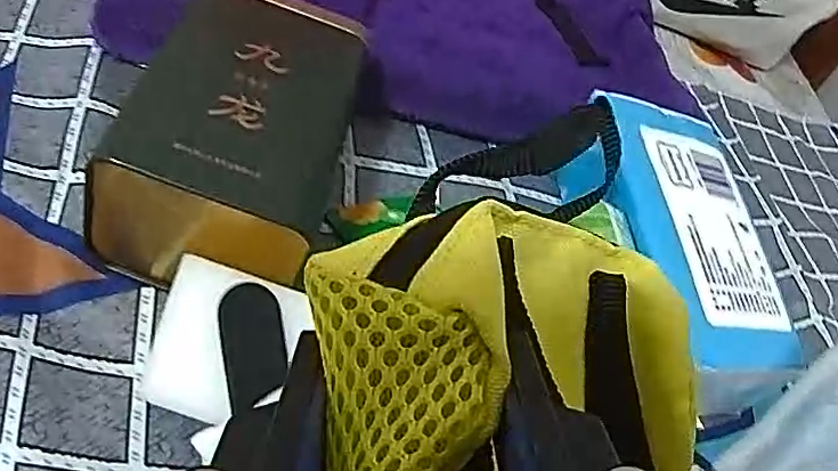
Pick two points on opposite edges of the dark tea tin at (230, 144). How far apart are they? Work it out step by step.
Real span: about 7.9 cm
Endpoints: (120, 105), (336, 182)
Span in pixels = sqrt((336 - 120)^2 + (182 - 105)^2) = 229 px
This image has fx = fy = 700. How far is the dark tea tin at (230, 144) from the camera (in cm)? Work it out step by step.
Depth = focal length * real span / span in pixels = 700 * 7.9 / 229 = 24.1 cm
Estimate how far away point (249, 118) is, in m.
0.237
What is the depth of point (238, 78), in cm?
24.7
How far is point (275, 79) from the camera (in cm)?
25.4
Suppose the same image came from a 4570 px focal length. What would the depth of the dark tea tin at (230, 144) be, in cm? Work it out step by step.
Depth = focal length * real span / span in pixels = 4570 * 7.9 / 229 = 157.7 cm
